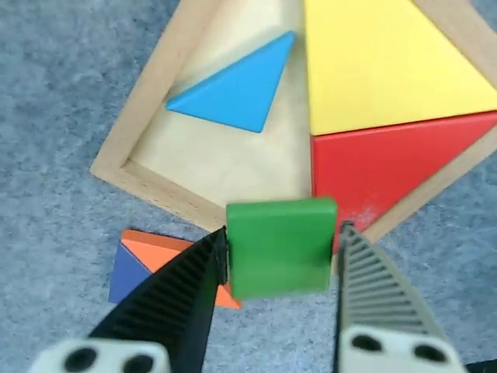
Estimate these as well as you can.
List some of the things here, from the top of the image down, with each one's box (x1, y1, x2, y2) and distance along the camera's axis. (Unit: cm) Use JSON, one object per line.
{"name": "yellow triangle block", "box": [304, 0, 497, 135], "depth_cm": 11.1}
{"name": "wooden puzzle tray", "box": [92, 0, 497, 241], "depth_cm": 14.2}
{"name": "blue triangle block", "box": [166, 31, 296, 133], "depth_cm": 11.7}
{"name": "red triangle block", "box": [311, 111, 497, 230], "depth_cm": 13.4}
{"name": "orange block", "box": [121, 229, 242, 309], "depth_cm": 16.1}
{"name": "blue triangle block", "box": [108, 243, 151, 303], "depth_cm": 16.9}

